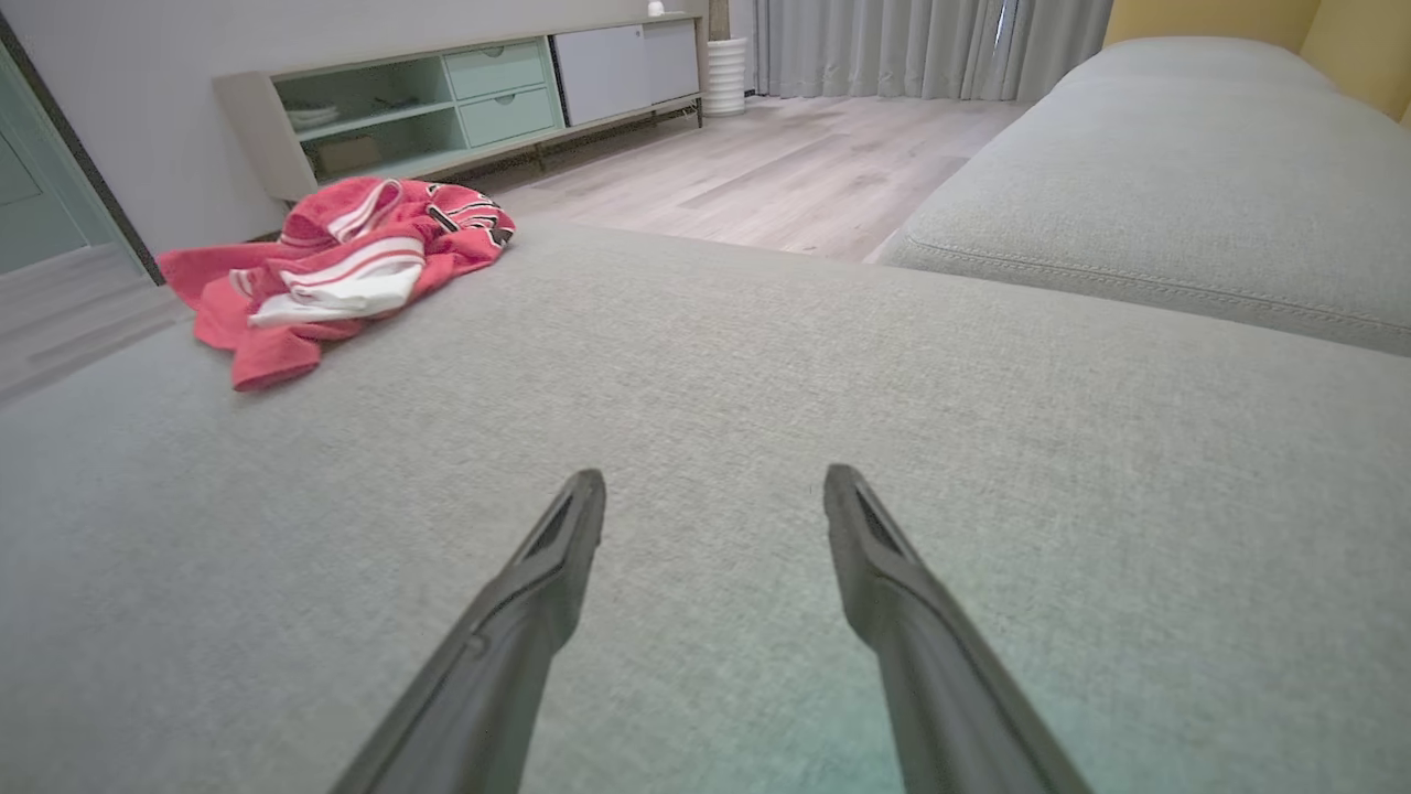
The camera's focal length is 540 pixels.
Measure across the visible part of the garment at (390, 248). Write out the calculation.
Real span ≈ 22.4 cm
Endpoints: (194, 331), (497, 204)
Span in pixels = sqrt((497 - 194)^2 + (331 - 204)^2) = 329 px
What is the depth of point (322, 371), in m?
0.29
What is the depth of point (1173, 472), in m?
0.17
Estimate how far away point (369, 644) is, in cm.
16.0
